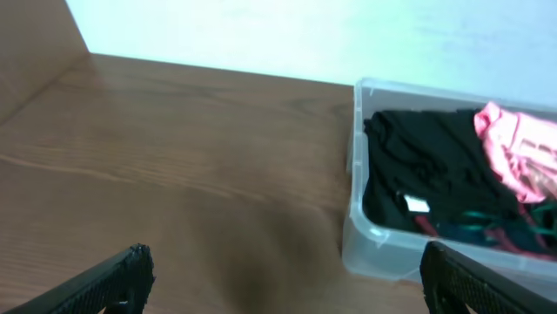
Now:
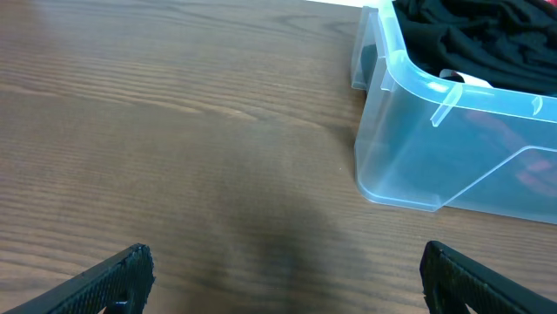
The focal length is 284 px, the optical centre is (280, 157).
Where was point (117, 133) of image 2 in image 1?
[177, 214]
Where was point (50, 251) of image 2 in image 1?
hidden
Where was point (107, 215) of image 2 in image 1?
[175, 279]
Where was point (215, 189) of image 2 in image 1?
[244, 261]
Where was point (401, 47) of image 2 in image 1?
[358, 200]
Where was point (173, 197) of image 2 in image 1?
[216, 266]
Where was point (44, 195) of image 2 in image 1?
hidden
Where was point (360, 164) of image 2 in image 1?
[344, 246]
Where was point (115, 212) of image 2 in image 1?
[180, 276]
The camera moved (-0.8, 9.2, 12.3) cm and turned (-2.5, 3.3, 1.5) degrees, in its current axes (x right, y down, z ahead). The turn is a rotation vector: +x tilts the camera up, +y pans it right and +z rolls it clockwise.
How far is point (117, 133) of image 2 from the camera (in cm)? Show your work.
Same point in image 1: (177, 214)
Lens distortion: small
With the camera's turn undone = (177, 214) rotated by (2.5, -3.3, -1.5) degrees = (160, 205)
Disparity in y = 205 - 133 = 72 px
Pixels from centre = 205 - 157 = 48 px
Depth = (focal length × move down - pixels from centre × move ahead) / disparity = (284 × 9.2 - 48 × 12.3) / 72 = (2612.8 - 590.4) / 72 = 2022.4 / 72 = 28.1 cm
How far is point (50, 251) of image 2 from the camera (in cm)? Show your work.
Same point in image 1: hidden, so can't triangulate
Depth ≈ 20.4 cm
